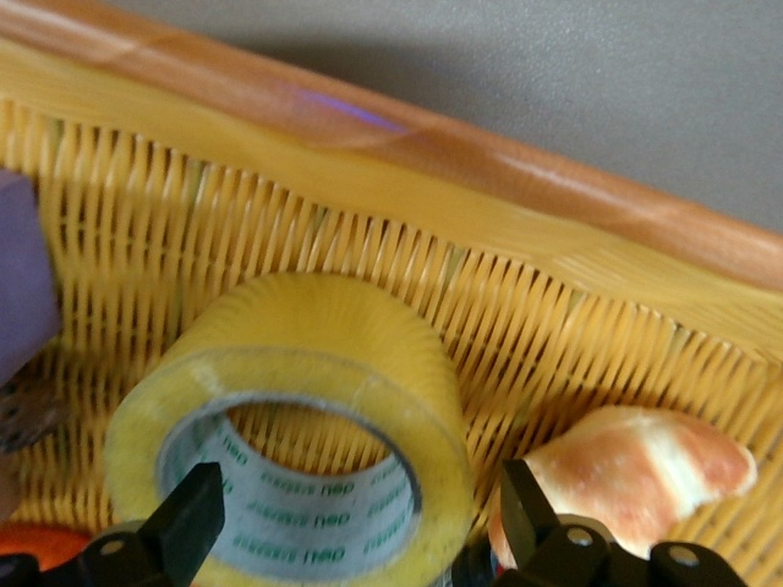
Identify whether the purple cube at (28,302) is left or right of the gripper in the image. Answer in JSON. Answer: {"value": "left"}
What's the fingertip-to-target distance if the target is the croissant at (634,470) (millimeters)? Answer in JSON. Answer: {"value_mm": 85}
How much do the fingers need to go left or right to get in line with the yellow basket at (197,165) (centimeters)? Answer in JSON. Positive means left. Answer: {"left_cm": 4.8}
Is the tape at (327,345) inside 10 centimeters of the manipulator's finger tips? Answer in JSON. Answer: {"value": true}
